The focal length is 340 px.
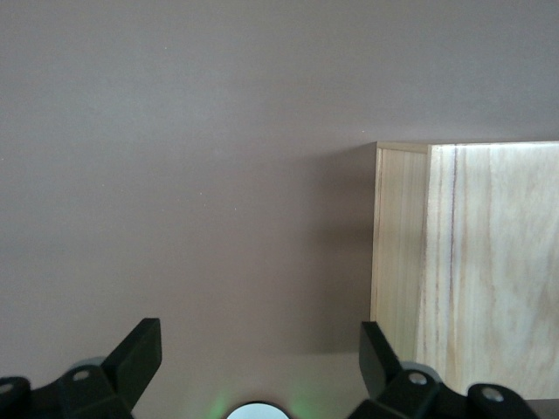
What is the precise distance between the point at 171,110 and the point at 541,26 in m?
0.623

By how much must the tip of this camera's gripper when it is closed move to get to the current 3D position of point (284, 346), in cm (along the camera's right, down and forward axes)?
(1.4, 19.9, 50.0)

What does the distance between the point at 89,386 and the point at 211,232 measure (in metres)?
0.519

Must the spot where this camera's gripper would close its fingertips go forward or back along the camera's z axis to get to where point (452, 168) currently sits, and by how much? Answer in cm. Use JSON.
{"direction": "forward", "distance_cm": 21.8}

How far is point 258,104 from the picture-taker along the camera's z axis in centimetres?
56.6

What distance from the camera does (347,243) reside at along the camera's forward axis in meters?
0.622

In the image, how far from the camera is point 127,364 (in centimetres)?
11.7

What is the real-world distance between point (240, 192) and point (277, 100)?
0.168 metres

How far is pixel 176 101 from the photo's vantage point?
0.562m

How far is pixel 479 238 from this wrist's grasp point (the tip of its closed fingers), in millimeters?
344

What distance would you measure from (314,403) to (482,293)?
1.452 ft

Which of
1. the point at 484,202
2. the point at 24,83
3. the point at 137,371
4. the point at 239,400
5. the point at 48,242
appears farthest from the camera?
the point at 239,400

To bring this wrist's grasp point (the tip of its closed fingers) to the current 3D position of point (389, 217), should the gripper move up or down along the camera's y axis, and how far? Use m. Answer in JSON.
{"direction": "up", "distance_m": 0.055}

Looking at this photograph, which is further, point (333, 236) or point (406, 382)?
point (333, 236)

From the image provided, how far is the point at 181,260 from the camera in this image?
622 millimetres

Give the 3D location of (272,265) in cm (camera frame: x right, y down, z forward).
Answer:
(-1.7, 9.7, 62.8)

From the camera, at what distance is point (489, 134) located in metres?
0.585

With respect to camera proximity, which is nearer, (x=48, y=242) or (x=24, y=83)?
(x=24, y=83)

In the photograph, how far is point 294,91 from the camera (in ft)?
1.846

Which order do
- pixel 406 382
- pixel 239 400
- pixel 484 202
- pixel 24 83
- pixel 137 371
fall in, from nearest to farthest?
pixel 406 382
pixel 137 371
pixel 484 202
pixel 24 83
pixel 239 400

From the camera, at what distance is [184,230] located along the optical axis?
61.0cm

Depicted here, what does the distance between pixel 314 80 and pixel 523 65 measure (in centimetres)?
35.3

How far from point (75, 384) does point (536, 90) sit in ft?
2.398

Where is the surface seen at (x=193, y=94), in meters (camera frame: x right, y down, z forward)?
(-0.147, -0.197, 0.560)

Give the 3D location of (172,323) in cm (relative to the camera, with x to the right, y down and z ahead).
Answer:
(-21.1, 21.2, 64.9)

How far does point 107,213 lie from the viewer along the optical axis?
600mm

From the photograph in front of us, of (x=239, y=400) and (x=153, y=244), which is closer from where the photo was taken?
(x=153, y=244)
